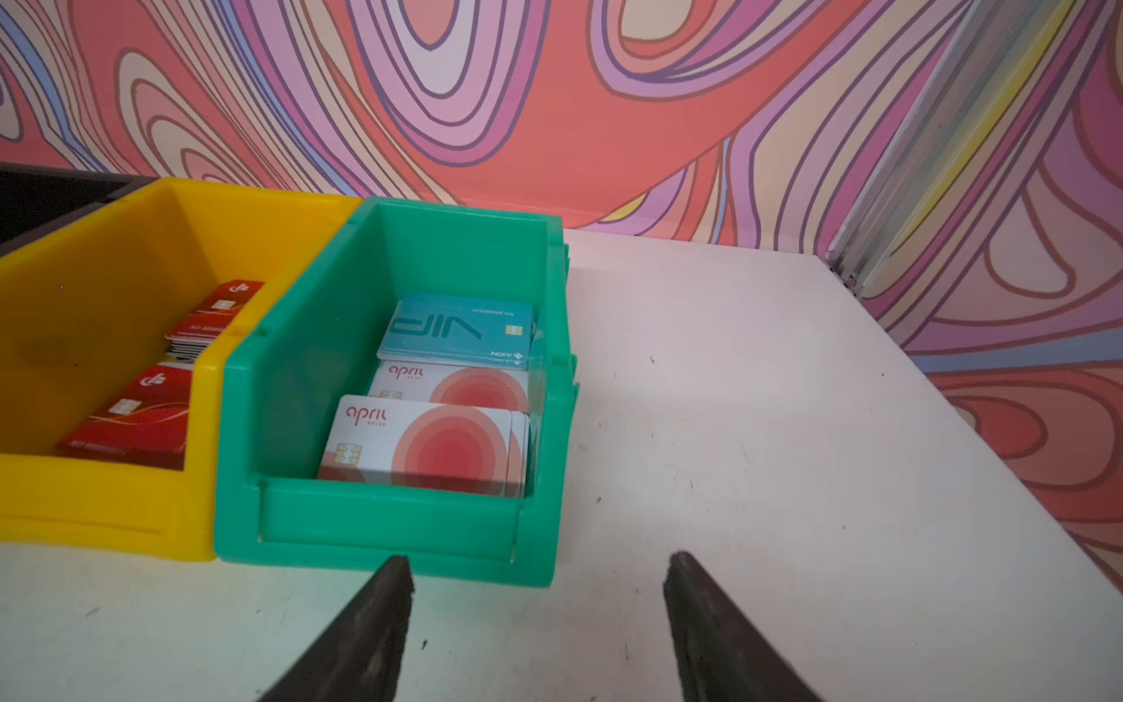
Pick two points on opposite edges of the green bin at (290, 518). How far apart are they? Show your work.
True span ~ 12.1 cm
Edges: (224, 373), (575, 401)
Span in the image = sqrt((575 - 224)**2 + (401 - 373)**2) = 352 px
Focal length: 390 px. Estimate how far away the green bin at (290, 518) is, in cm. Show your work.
Depth = focal length * true span / span in the image = 390 * 12.1 / 352 = 13.4 cm
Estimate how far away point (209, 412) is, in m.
0.136
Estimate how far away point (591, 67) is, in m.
0.363
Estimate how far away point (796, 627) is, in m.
0.164
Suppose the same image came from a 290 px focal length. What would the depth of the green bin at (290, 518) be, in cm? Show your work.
Depth = focal length * true span / span in the image = 290 * 12.1 / 352 = 10.0 cm
